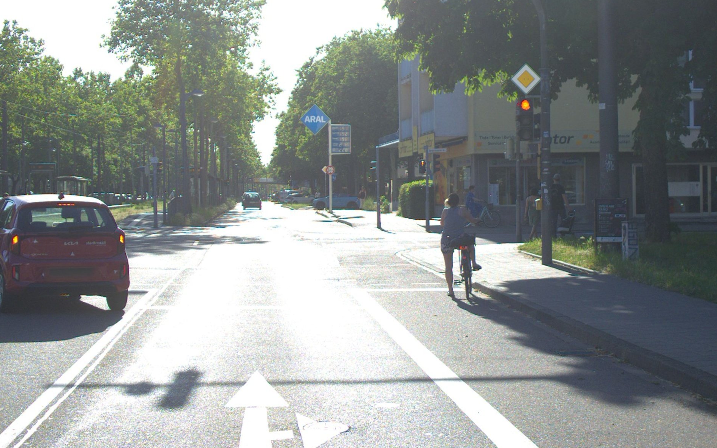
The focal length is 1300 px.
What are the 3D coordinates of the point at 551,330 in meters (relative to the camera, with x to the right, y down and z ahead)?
(2.20, 1.21, 14.84)

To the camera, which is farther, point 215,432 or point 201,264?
point 201,264

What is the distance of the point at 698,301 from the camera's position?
16.2m

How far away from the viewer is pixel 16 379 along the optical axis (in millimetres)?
10634

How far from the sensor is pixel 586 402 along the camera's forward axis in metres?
9.89

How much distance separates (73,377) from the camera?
1076 centimetres

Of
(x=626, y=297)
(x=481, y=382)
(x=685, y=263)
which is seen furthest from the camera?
(x=685, y=263)

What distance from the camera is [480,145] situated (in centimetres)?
5583

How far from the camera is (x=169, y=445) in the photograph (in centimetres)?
801

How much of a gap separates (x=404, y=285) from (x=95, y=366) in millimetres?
10122

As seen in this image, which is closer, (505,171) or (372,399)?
(372,399)

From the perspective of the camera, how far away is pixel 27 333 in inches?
550

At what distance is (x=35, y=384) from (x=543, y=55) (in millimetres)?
18005

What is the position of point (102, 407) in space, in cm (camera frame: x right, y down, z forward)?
(-186, 133, 946)

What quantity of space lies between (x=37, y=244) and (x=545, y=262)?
1145 cm

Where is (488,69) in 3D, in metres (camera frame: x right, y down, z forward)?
(2.98, -3.50, 29.69)

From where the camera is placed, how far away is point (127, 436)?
8.34m

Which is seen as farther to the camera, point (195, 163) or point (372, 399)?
point (195, 163)

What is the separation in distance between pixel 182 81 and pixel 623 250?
54822mm

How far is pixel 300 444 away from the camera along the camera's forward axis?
8.06 meters

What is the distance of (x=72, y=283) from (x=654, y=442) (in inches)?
377

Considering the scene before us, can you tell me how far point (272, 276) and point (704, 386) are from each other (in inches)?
536

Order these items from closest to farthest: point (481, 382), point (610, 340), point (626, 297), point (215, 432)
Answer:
point (215, 432) < point (481, 382) < point (610, 340) < point (626, 297)
